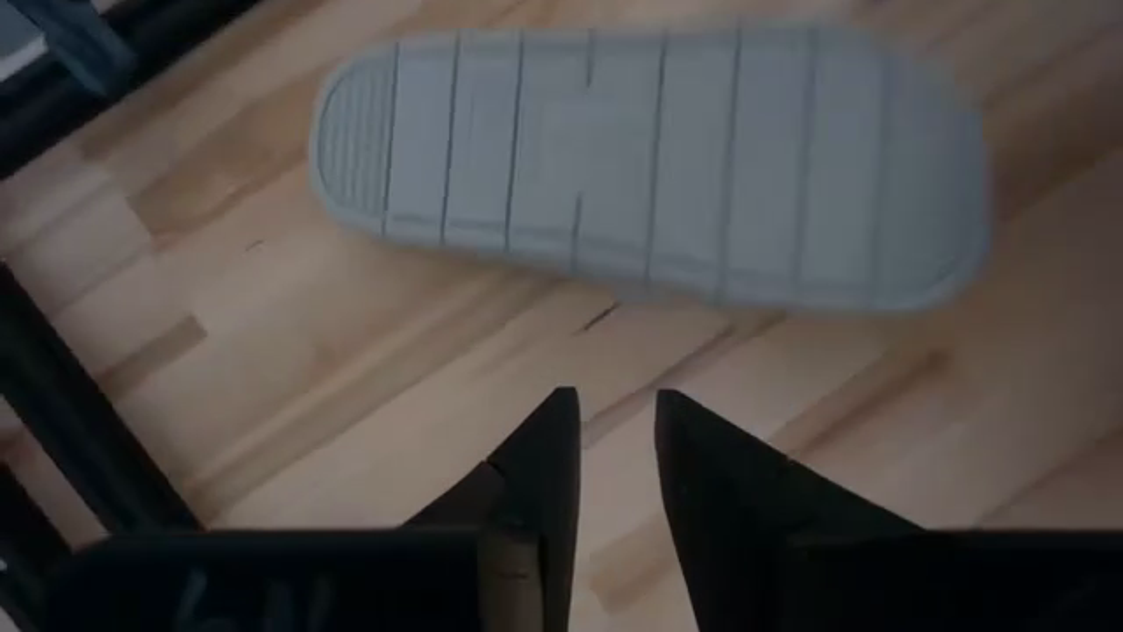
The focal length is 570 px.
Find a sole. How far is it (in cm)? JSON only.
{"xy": [651, 167], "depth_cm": 20.5}
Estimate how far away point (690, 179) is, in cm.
20.3
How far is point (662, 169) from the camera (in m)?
0.20
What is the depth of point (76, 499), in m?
0.26
